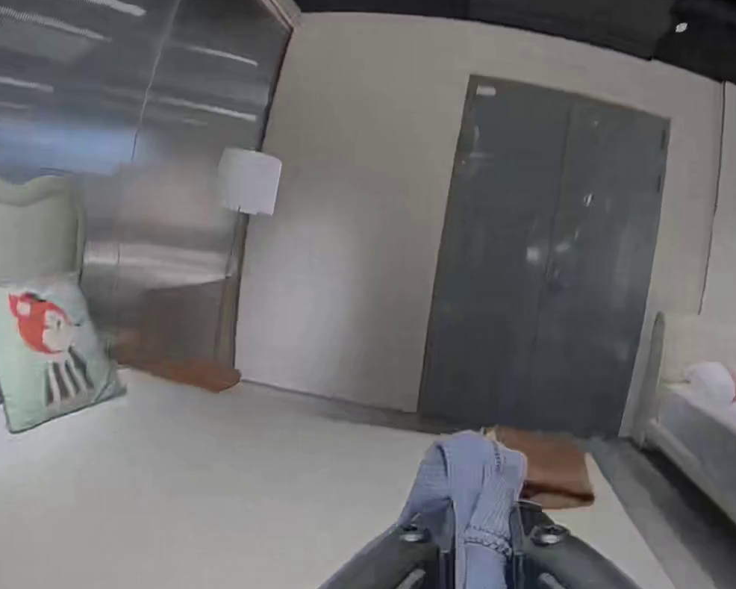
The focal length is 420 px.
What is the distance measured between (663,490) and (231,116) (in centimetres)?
337.2

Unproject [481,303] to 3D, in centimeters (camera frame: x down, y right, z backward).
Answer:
(5.6, 73.2, -269.9)

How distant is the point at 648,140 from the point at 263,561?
10.148ft

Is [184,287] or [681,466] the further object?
[184,287]

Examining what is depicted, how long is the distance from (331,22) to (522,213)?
2053 millimetres

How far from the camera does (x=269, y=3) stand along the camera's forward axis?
2.516 metres

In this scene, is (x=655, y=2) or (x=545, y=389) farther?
(x=545, y=389)

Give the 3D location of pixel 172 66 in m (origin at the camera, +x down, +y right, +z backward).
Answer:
(-1.147, -1.085, -1.915)

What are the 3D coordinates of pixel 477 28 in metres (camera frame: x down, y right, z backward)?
(-1.902, 0.645, -2.591)

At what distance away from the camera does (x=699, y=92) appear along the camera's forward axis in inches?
87.03

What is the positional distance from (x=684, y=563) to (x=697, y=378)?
1357 millimetres

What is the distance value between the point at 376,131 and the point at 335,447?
2.280 metres

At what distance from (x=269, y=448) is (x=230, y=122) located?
2227 millimetres

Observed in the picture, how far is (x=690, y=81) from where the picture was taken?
2221mm

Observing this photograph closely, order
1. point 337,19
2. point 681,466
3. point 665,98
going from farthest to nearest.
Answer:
point 337,19
point 665,98
point 681,466

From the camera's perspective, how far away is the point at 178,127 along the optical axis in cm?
211.7

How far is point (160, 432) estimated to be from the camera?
1.017 meters

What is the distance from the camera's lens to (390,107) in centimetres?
276.2

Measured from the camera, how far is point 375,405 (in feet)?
9.436

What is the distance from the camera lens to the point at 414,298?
9.111 ft

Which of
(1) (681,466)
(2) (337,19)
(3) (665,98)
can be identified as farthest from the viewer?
(2) (337,19)

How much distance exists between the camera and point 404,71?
2.730 m

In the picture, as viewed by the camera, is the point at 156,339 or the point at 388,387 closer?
the point at 156,339
